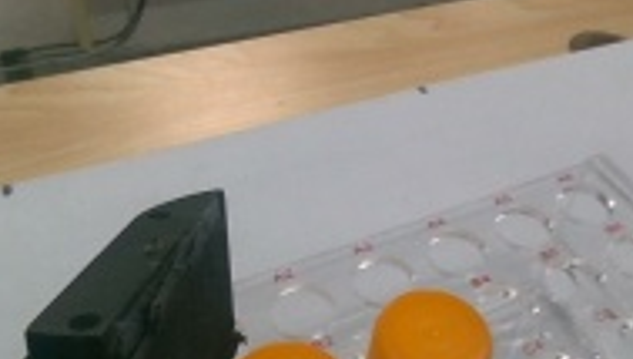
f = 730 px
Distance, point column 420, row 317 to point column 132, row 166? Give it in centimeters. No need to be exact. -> ~23 cm
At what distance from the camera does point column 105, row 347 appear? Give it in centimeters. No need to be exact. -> It's about 7 cm away.
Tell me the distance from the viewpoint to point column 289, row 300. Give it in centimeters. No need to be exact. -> About 19 cm.
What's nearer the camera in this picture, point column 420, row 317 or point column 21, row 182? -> Point column 420, row 317 is closer.
